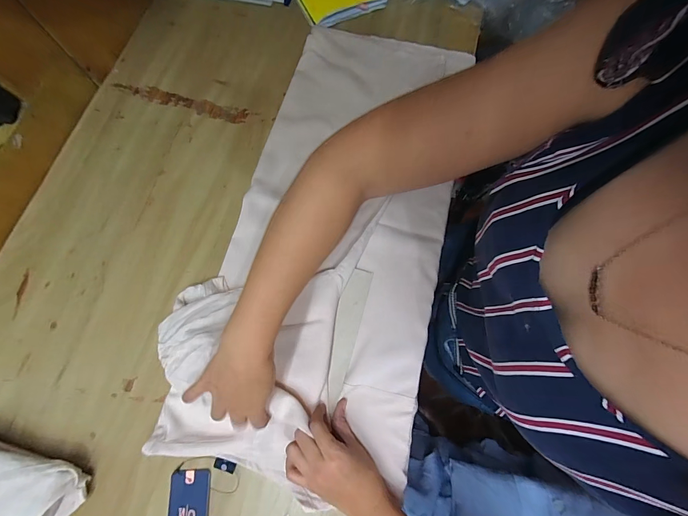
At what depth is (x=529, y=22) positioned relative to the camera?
784mm

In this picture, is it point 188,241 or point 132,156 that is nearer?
point 188,241

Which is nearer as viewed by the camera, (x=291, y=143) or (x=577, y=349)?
(x=577, y=349)

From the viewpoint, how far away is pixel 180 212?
1.506 ft

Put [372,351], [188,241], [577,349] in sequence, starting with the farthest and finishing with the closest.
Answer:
[188,241], [372,351], [577,349]

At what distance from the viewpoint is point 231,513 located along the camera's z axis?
0.356m

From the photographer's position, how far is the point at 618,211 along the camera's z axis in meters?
0.180

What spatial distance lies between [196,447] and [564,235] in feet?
1.369

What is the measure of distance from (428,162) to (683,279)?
0.506ft

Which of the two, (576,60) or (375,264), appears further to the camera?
(375,264)

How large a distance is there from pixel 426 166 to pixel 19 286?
1.829 ft

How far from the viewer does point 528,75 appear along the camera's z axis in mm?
192

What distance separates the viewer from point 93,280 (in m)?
0.439

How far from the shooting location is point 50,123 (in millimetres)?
480

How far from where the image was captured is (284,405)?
36.0 cm

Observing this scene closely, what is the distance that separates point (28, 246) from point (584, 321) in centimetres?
65.2

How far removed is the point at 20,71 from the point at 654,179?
69.1 centimetres

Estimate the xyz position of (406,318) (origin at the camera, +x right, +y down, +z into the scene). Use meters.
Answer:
(0.080, 0.078, 0.417)

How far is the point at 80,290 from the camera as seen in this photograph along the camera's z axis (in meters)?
0.435

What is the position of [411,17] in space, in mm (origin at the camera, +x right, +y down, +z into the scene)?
(122, -442, 580)

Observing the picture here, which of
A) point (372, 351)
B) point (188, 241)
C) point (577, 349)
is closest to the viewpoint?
point (577, 349)

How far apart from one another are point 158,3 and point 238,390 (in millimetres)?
710

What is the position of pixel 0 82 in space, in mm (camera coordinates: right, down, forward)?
(-460, -235, 415)
